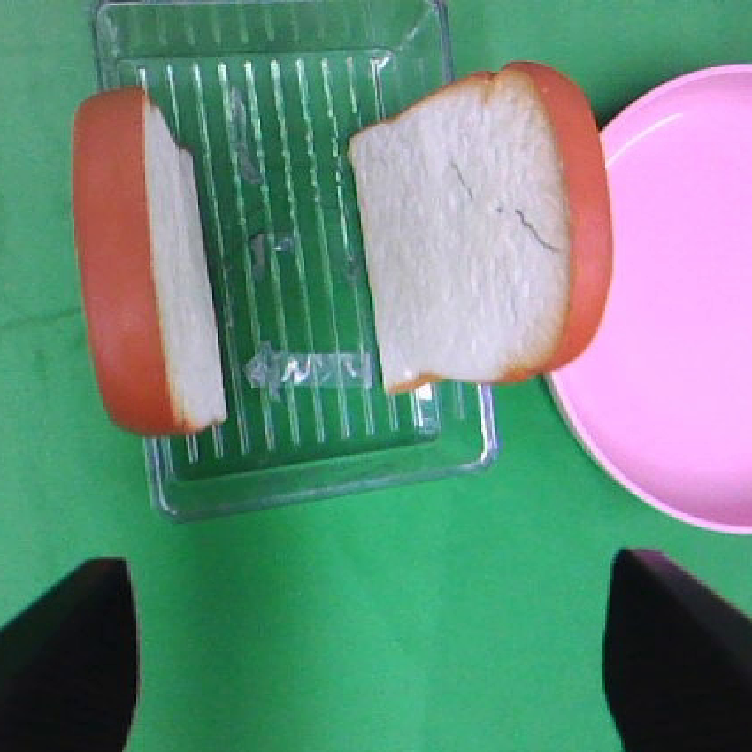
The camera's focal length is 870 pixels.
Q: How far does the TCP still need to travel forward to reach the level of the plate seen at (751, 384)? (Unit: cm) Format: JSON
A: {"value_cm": 29.3}
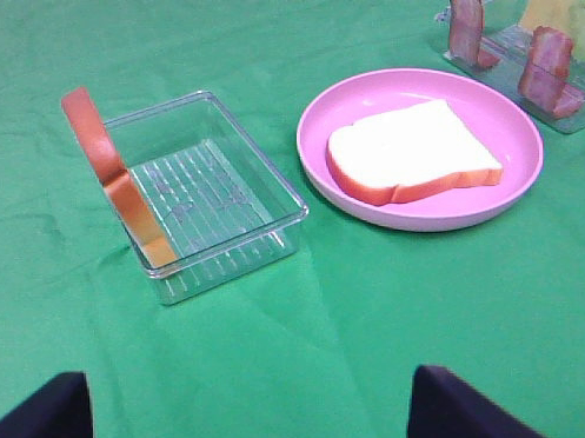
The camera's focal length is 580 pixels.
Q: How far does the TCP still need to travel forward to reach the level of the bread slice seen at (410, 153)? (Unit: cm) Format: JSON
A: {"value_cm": 40.5}
